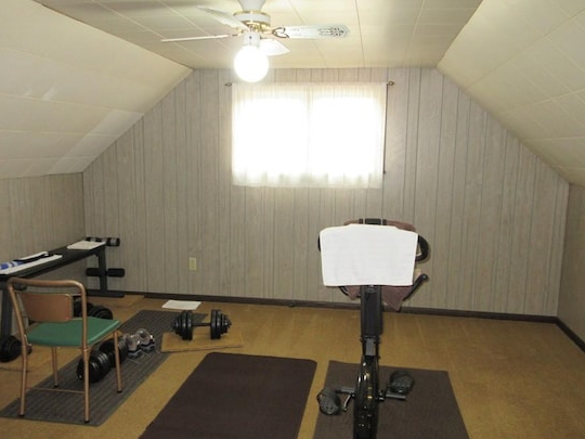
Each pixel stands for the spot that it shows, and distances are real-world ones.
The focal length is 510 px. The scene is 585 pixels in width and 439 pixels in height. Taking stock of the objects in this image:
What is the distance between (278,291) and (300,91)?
1.85 m

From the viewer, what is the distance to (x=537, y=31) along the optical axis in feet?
7.39

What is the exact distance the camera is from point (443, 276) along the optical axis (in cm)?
456

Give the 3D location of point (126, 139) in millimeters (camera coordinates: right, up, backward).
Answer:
(-1594, 768, -4848)

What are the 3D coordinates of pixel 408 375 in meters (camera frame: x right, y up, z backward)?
(0.72, -0.96, -3.12)

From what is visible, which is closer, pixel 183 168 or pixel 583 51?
pixel 583 51

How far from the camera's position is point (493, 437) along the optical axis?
2.66 metres

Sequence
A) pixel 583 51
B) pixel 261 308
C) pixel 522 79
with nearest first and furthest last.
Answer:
pixel 583 51 < pixel 522 79 < pixel 261 308

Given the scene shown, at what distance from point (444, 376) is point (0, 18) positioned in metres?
3.28

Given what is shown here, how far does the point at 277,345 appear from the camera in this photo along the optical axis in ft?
12.7

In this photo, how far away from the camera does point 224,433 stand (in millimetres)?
2668

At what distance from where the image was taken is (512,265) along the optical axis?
14.6 ft

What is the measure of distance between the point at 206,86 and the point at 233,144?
0.61 m

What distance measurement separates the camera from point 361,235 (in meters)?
2.22

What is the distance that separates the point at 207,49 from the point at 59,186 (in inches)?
79.0

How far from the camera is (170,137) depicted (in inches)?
188

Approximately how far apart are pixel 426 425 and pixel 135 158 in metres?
3.52

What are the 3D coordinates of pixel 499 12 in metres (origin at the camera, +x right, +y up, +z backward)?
(0.98, 0.98, -2.39)

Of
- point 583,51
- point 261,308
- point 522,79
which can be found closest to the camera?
point 583,51

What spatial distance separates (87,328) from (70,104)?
1763mm

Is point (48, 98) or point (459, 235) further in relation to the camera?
point (459, 235)

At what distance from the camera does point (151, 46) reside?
3.55 m
